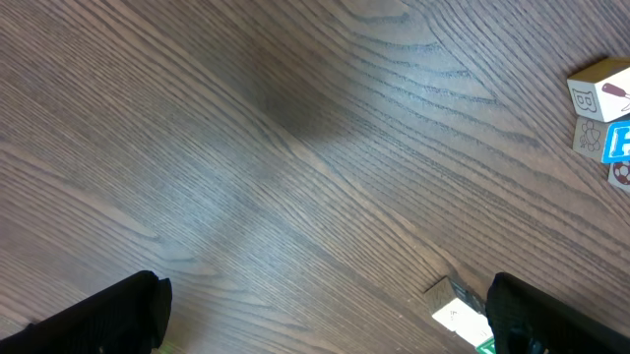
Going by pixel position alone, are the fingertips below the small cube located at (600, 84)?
Yes.
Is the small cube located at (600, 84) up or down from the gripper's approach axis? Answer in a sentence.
In the gripper's frame, pointing straight at the small cube located at (600, 84) requires the gripper to move up.
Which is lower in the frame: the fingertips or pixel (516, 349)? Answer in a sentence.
In the frame, pixel (516, 349) appears lower than the fingertips.
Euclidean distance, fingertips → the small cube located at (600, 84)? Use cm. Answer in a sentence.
From the fingertips, the distance to the small cube located at (600, 84) comes to 23.6 cm.
